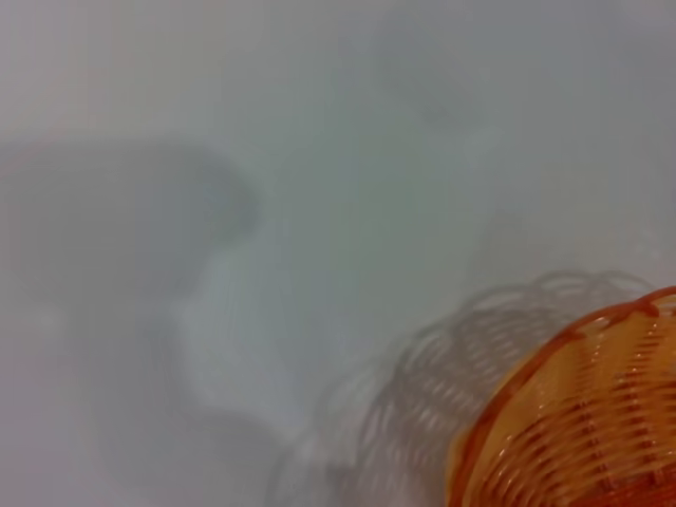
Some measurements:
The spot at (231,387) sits 23.2 cm from the camera.
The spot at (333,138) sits 26.2 cm from the camera.
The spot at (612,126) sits 30.4 cm from the camera.
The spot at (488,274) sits 27.0 cm from the camera.
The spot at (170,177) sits 24.0 cm from the camera.
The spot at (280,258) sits 24.6 cm from the camera.
